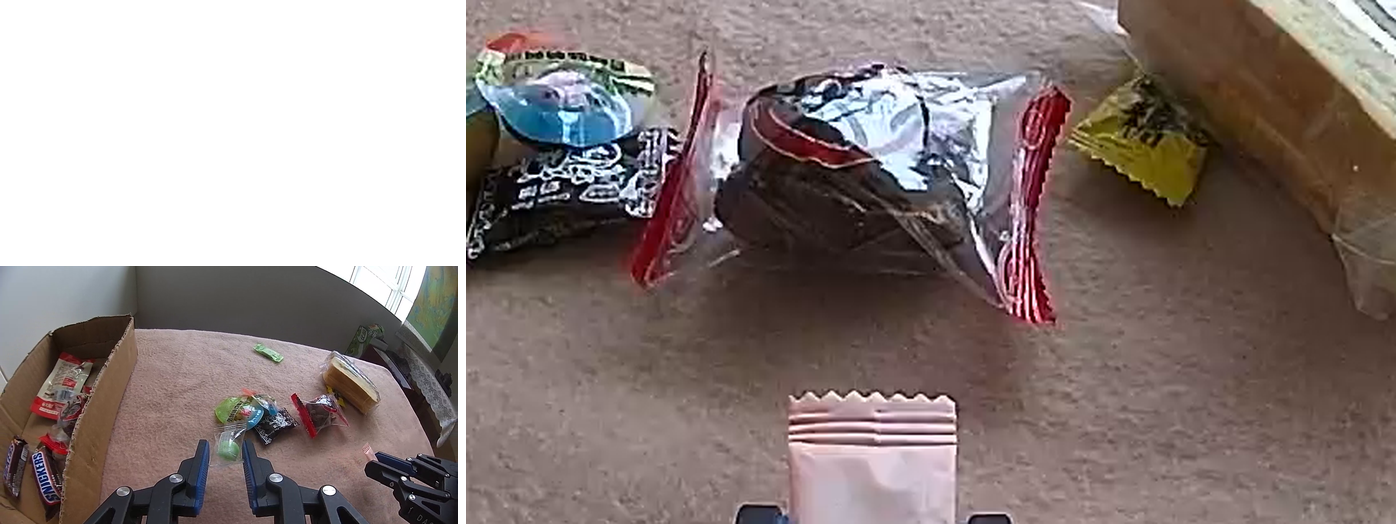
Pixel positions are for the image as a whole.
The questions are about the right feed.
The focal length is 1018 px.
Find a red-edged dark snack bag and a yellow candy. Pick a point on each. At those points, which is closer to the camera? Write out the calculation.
Red-edged dark snack bag: pixel (856, 180), depth ≈ 17.7 cm
Yellow candy: pixel (1136, 132), depth ≈ 20.5 cm
Compare the depths: 17.7 < 20.5
Answer: red-edged dark snack bag
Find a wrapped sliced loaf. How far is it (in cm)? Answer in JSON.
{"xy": [1365, 48], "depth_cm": 16.7}
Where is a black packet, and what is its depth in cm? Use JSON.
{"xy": [559, 201], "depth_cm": 20.5}
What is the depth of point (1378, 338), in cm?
17.3
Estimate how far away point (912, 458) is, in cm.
13.1
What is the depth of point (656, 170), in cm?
21.4
